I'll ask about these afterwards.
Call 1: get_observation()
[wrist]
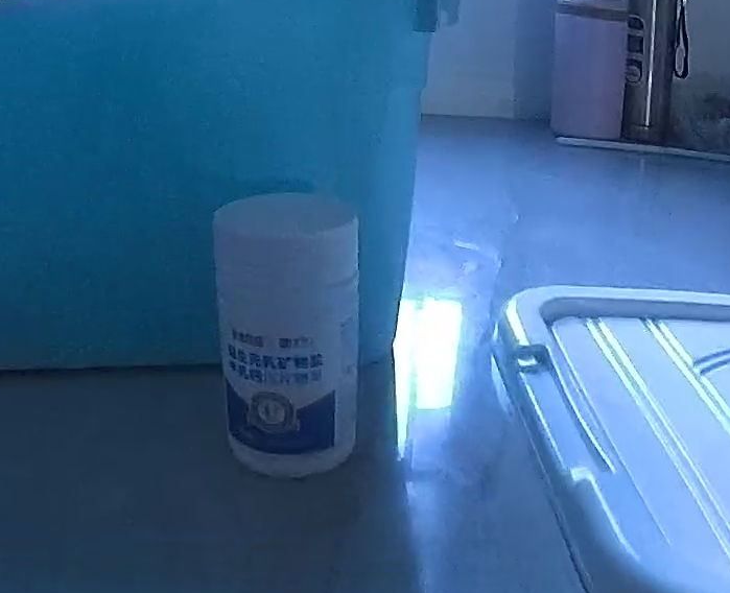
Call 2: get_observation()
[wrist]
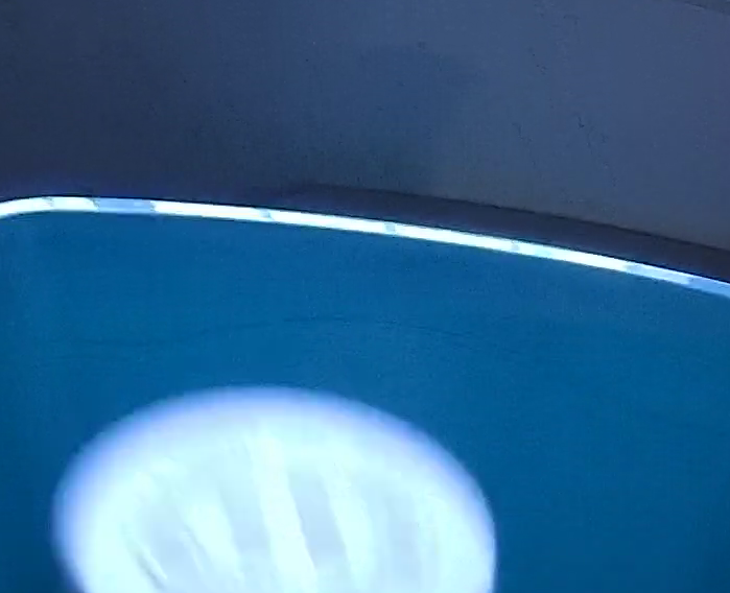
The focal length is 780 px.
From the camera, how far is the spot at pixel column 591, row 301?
around 0.245 meters
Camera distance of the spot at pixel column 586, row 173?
around 0.684 meters
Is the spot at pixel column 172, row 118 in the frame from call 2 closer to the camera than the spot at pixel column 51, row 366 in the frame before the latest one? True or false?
false
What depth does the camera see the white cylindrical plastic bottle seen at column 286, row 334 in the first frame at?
around 0.248 meters
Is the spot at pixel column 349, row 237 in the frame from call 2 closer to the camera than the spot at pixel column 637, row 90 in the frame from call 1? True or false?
true
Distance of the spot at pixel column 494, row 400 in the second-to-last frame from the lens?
around 0.326 meters
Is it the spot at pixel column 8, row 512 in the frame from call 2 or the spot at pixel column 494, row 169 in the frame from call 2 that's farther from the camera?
the spot at pixel column 494, row 169 in the frame from call 2
